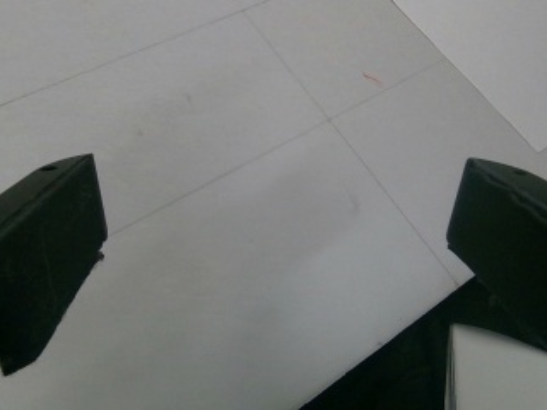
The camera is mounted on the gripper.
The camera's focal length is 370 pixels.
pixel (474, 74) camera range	23.6 cm
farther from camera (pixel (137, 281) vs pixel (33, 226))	Pixel (137, 281)
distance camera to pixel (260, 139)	19.8 cm
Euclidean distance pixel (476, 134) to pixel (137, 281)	20.0 cm
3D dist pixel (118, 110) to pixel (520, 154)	22.5 cm
